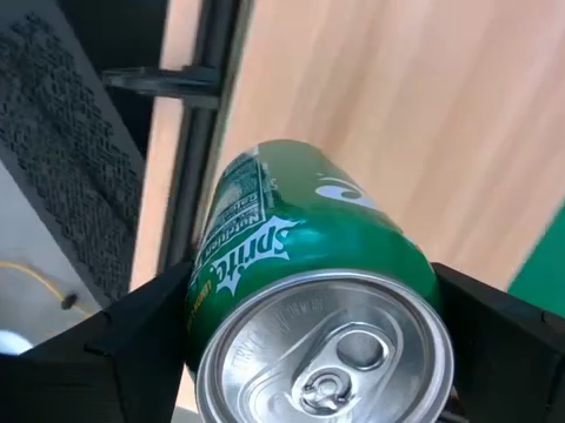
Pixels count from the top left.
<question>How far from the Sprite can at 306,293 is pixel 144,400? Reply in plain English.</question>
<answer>From pixel 144,400 to the Sprite can at 306,293 it is 37mm.</answer>
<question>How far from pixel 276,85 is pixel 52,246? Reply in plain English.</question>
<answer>From pixel 52,246 to pixel 276,85 it is 1493mm.</answer>
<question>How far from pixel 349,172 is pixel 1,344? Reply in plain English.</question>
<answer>From pixel 1,344 to pixel 349,172 it is 2000mm.</answer>
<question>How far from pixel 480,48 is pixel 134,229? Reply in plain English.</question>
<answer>From pixel 134,229 to pixel 480,48 it is 591mm.</answer>
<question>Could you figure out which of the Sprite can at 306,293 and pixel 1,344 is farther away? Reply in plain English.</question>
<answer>Of the Sprite can at 306,293 and pixel 1,344, the camera is farther from pixel 1,344.</answer>
